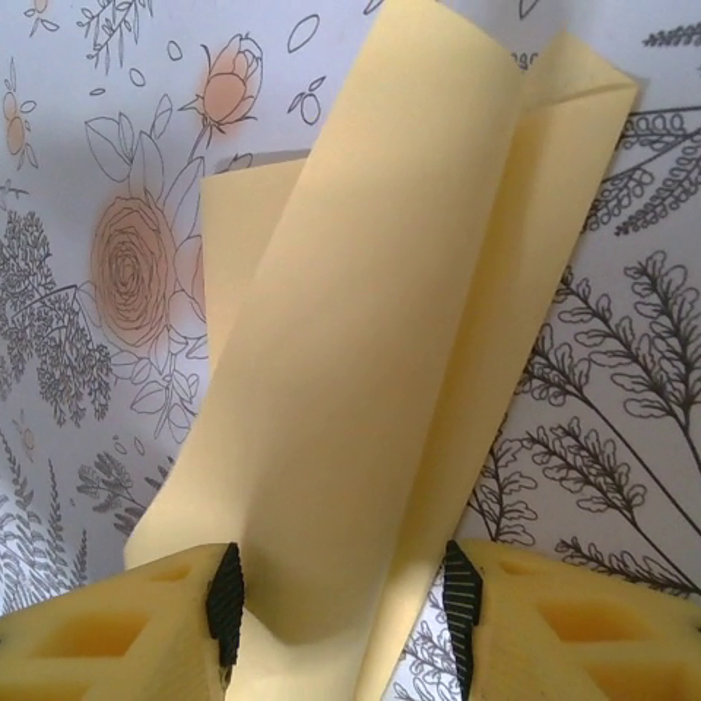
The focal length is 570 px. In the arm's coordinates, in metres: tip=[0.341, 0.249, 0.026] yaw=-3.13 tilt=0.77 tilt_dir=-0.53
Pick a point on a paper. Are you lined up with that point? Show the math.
Paper: at (285, 400)
Where the gripper would land, going straight down: (357, 560)
Offset right in the image ≈ -0.010 m
Offset up in the image ≈ 0.027 m
Image right, in the arm's axes = (cos(yaw), sin(yaw)) = (cos(-3.13), sin(-3.13)) = (-1.000, -0.012)
Image up, in the arm's axes = (-sin(yaw), cos(yaw)) = (0.012, -1.000)
Move = offset right * image right + offset up * image up = -0.010 * (-1.000, -0.012) + 0.027 * (0.012, -1.000) = (0.010, -0.027) m
Target = tip + move = (0.341, 0.249) + (0.010, -0.027) = (0.351, 0.222) m
Length of the move = sqrt(0.010^2 + (-0.027)^2) = 0.029 m
Lined up (within 0.02 m)? 0.029 >= 0.02, so no
